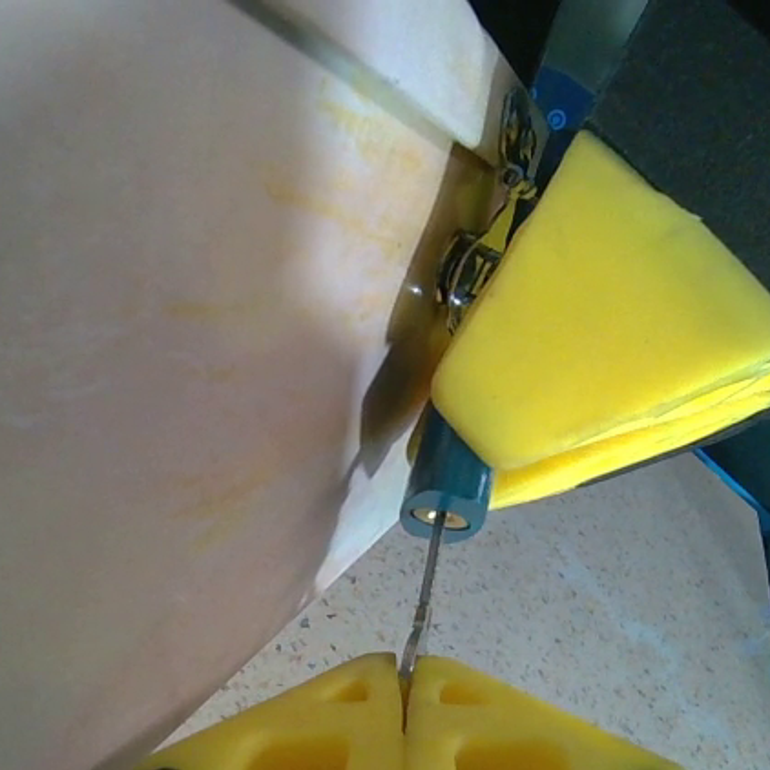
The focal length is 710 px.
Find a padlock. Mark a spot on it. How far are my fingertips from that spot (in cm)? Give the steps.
Where the fingertips would meet: at (405, 698), depth ≈ 9.3 cm
Padlock: at (447, 497), depth ≈ 9.0 cm
Ahead = object depth - fingertip depth = 9.0 - 9.3 = -0.3 cm
Right of the fingertips ≈ 0.5 cm
Down from the fingertips ≈ -2.7 cm
Straight-line distance = sqrt(ahead^2 + right^2 + down^2) = sqrt((-0.3)^2 + 0.5^2 + (-2.7)^2) = 2.8 cm
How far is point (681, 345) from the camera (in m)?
0.080
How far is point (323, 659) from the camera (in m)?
0.219
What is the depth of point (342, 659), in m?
0.224
